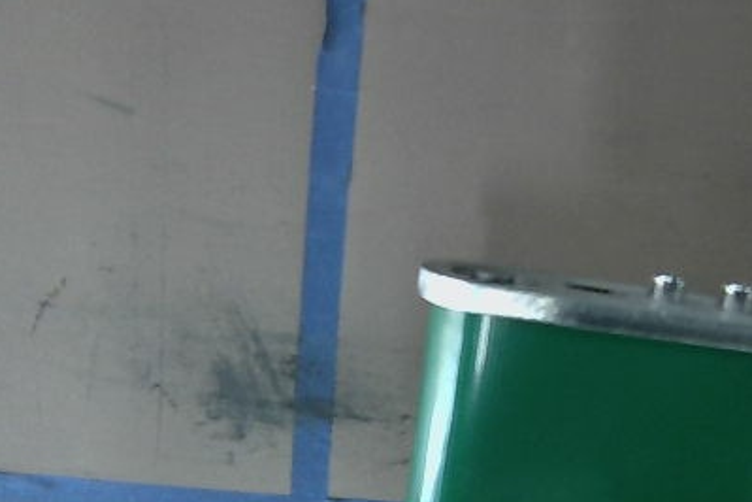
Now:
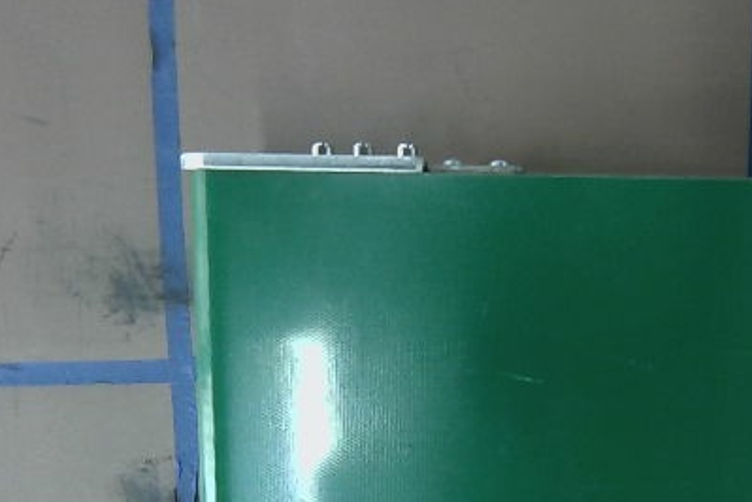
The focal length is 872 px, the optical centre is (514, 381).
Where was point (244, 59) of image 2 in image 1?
[477, 51]
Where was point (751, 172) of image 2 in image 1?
out of view
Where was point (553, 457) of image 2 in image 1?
out of view
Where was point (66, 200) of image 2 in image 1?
[154, 241]
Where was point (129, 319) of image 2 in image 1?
[235, 433]
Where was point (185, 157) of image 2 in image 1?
[443, 286]
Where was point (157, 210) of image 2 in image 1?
[301, 274]
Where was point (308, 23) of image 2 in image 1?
[592, 6]
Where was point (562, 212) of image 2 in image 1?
out of view
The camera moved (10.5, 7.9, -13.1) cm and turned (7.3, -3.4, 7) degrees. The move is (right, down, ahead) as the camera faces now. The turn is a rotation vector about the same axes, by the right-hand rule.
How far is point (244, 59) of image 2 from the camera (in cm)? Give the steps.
Match in image 1: (477, 51)
Lens distortion: small
Without the rotation = (477, 51) rotated by (-7.3, 3.4, -7) degrees = (497, 177)
Disparity in x = 497 - 244 = 253 px
Pixels from centre = 497 - 514 = -17 px
Depth = (focal length * move right - pixels from centre * move ahead) / disparity = (872 * 10.5 - (-17) * (-13.1)) / 253 = (9156 - 222.7) / 253 = 8933.3 / 253 = 35.3 cm
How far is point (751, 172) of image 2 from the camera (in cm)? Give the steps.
Match in image 1: out of view, so can't triangulate
Estimated depth ~ 36.1 cm
